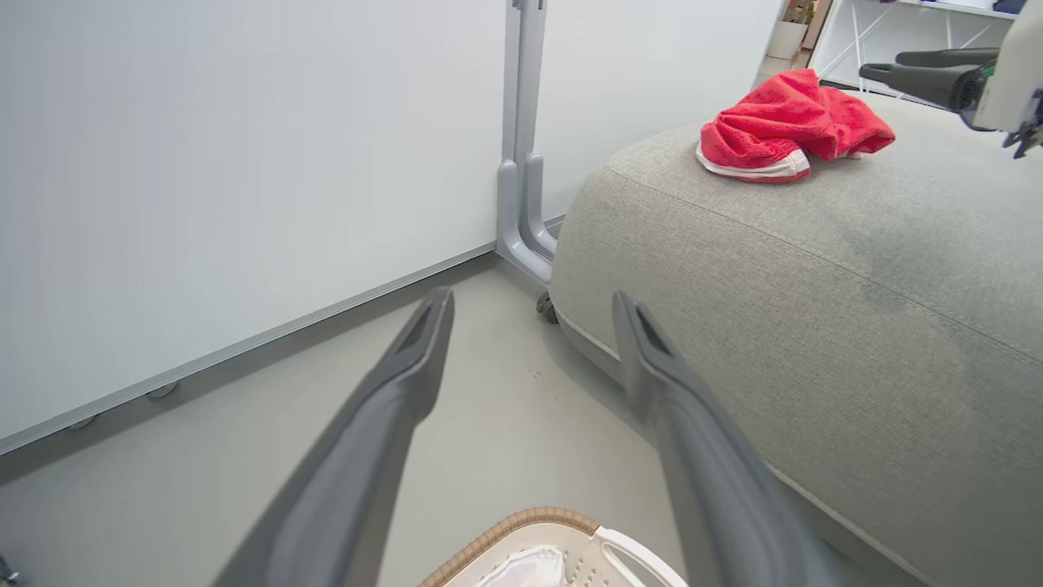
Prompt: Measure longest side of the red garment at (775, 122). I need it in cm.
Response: Roughly 19.0 cm

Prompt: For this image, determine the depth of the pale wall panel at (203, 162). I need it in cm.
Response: Roughly 40.6 cm

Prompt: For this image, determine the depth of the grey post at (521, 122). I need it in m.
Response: Roughly 0.683 m

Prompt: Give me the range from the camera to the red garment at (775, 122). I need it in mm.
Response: Roughly 380 mm

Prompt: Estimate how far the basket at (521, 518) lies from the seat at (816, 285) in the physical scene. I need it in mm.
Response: Roughly 310 mm

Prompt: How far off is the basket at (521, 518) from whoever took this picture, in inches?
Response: Roughly 12.4 in

